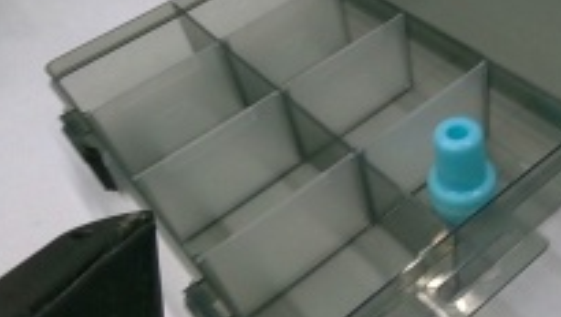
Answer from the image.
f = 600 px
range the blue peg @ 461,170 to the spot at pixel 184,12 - 15.9 cm
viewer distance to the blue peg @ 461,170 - 20.1 cm
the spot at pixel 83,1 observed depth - 41.9 cm
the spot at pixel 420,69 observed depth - 26.5 cm
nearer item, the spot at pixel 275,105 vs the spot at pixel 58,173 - the spot at pixel 275,105
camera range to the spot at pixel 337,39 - 30.3 cm
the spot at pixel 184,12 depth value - 29.4 cm
